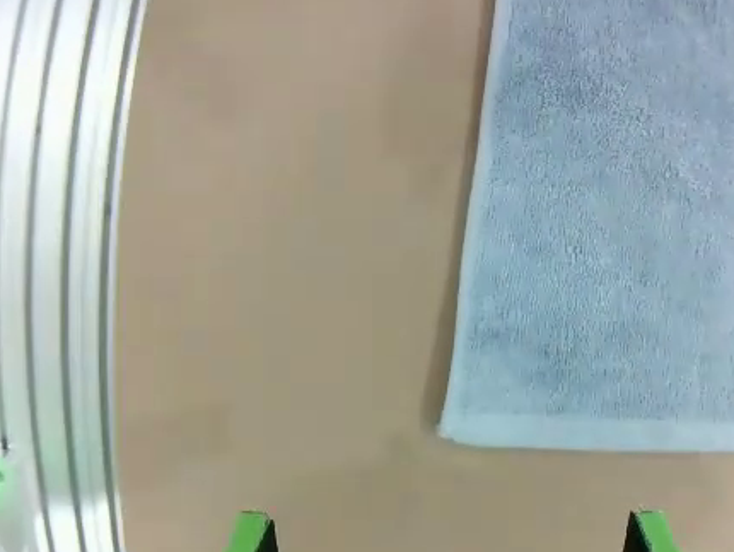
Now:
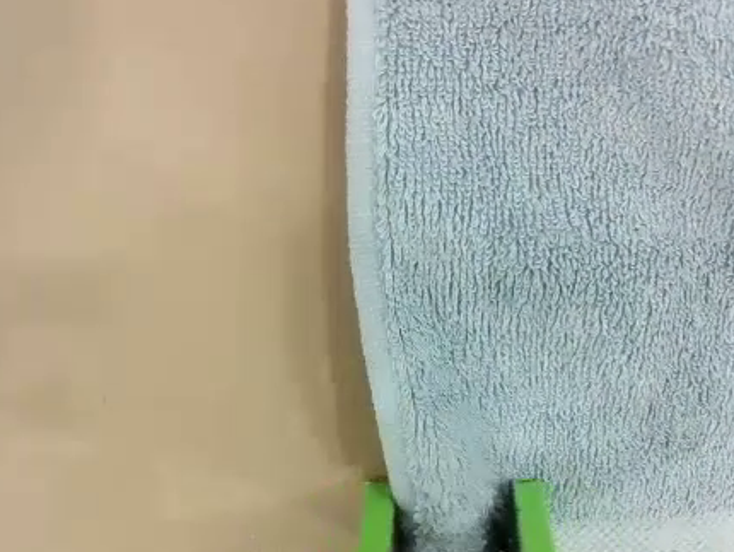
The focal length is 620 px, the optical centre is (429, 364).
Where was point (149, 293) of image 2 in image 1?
[338, 256]
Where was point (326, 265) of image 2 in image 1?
[442, 255]
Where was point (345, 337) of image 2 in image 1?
[445, 294]
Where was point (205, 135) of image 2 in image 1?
[388, 176]
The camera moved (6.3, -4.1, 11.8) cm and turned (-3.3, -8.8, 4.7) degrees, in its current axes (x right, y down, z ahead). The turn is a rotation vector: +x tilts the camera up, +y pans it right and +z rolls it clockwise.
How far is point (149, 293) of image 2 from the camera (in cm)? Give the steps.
In image 1: (338, 256)
Lens distortion: too large to triangulate
Estimated depth ≈ 13.6 cm
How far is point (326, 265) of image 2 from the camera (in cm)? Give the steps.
In image 1: (442, 255)
Lens distortion: small
With the camera's turn undone = (442, 255) rotated by (3.3, 8.8, -4.7) degrees = (528, 211)
Parallax in x = 528 − 326 = 202 px
Pixels from centre = 528 − 429 = 99 px
Depth = (focal length × move right − pixels from centre × move ahead) / parallax = (620 × 6.3 − 99 × 11.8) / 202 = (3906 − 1168.2) / 202 = 2737.8 / 202 = 13.6 cm
